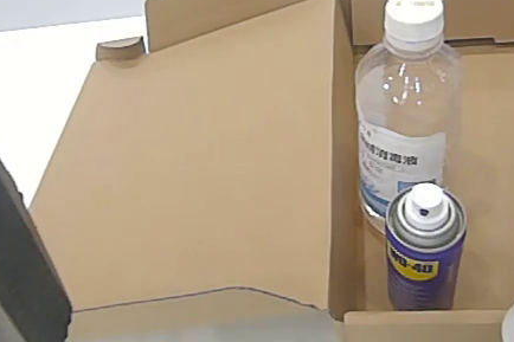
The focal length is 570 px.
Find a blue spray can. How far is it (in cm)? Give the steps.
Location: (428, 243)
Edge pixels: (386, 247), (463, 247)
Size in pixels = 463 − 386 = 77 px
True size ≈ 4.1 cm
Distance = focal length × true size / size in pixels = 570 × 4.1 / 77 = 30.4 cm
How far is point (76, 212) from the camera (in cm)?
45.4
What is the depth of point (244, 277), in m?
0.350
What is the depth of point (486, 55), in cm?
51.5
